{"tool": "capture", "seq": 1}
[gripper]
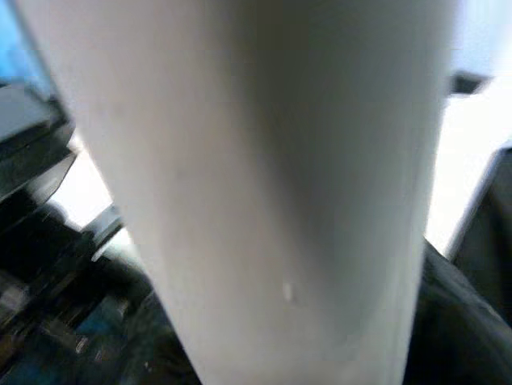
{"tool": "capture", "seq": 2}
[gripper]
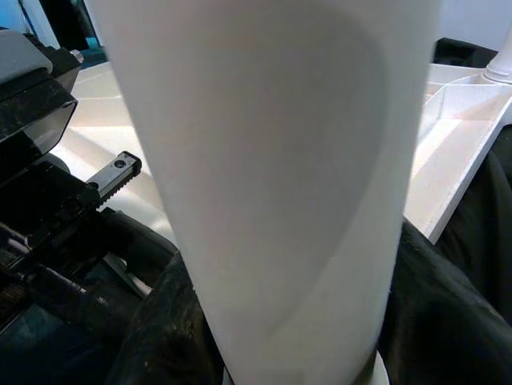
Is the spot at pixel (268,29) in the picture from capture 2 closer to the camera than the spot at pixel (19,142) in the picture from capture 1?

yes

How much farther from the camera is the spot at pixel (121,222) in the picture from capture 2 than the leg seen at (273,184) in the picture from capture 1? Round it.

8 centimetres

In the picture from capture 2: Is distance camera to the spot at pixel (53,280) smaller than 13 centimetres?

yes

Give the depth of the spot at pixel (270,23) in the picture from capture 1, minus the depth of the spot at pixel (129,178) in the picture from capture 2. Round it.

-11 centimetres

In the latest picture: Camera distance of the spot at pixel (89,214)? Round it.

12 centimetres

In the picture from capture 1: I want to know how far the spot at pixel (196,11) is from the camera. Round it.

4 centimetres

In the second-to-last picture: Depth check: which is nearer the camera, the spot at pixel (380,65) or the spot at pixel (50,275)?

the spot at pixel (380,65)

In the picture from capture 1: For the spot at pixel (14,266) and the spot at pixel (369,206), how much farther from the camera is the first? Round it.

3 centimetres

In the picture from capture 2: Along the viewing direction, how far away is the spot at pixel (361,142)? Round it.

5 centimetres

